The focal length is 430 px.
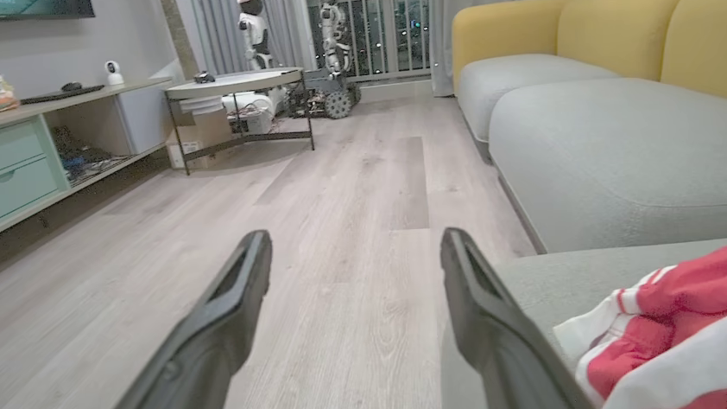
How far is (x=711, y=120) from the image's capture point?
924 mm

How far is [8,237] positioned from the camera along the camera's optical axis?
1806mm

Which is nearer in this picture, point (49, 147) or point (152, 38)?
point (49, 147)

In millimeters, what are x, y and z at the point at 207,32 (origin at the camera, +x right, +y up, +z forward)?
(-1300, 1430, 3455)

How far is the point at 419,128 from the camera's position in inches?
103.19

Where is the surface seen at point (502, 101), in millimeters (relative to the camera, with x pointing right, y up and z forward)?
(524, 387, 1614)

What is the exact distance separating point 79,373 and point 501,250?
108.7cm

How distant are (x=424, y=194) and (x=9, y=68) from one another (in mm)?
1915

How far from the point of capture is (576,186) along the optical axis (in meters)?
0.836

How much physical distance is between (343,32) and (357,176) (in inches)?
69.80

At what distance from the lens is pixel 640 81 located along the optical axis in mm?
1403

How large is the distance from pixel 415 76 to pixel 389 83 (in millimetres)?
246

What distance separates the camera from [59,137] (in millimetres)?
2056

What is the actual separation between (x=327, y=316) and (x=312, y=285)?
149 mm

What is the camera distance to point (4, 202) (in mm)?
1482

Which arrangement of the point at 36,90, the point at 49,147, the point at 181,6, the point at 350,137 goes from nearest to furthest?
the point at 49,147 < the point at 36,90 < the point at 350,137 < the point at 181,6

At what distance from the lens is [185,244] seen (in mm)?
1525

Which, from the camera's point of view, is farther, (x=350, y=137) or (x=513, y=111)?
(x=350, y=137)

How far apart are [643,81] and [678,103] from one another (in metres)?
0.383

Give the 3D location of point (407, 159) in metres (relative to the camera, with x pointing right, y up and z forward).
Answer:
(0.217, 0.217, 2.089)

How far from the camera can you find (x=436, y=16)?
3.452 meters

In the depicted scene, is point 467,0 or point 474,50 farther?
point 467,0

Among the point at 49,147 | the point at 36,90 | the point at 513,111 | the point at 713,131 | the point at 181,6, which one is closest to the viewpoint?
the point at 713,131
